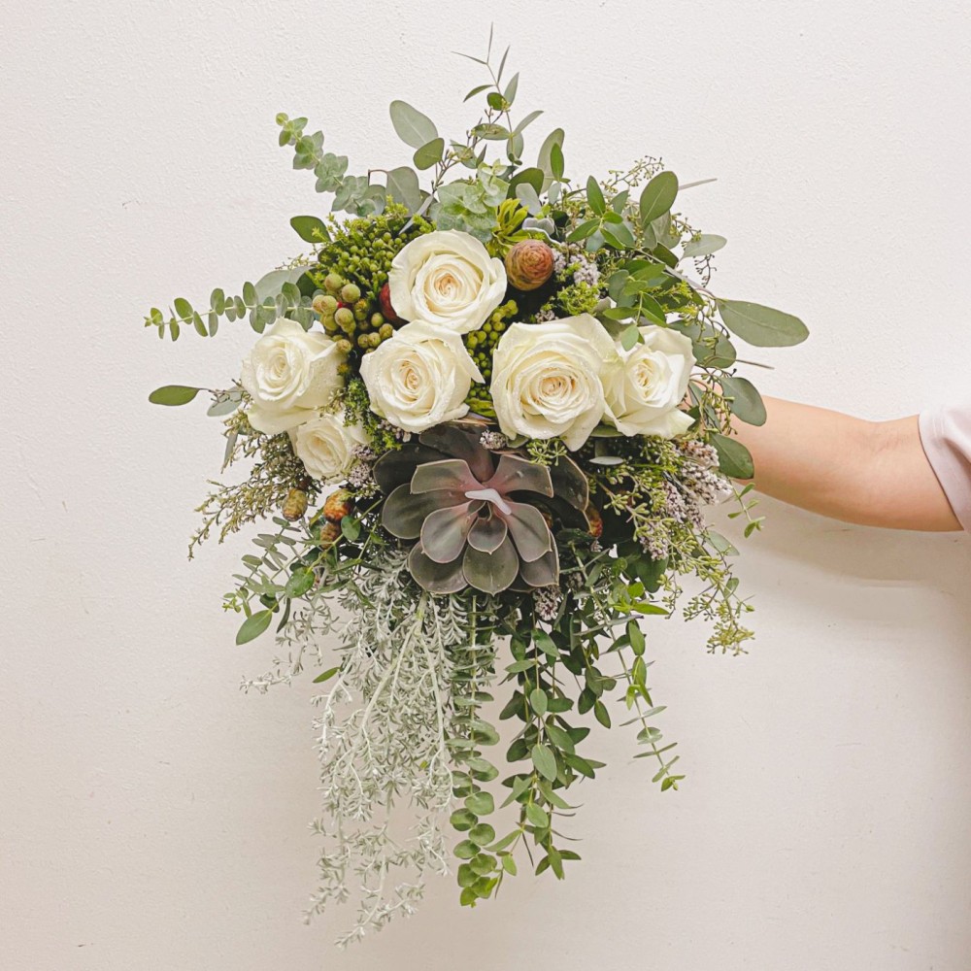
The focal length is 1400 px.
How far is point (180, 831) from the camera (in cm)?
124.6
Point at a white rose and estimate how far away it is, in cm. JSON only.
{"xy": [552, 379], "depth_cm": 83.7}
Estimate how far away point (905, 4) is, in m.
1.127
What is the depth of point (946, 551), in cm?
119.9
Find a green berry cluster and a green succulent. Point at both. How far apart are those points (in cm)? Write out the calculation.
Green berry cluster: at (366, 249), depth ≈ 88.4 cm
Green succulent: at (477, 510), depth ≈ 88.1 cm
Difference across the image ≈ 17.9 cm
Depth difference = 88.4 − 88.1 = 0.3 cm
Straight-line distance = √(difference across the image² + depth difference²) = √(17.9² + 0.3²) = 17.9 cm
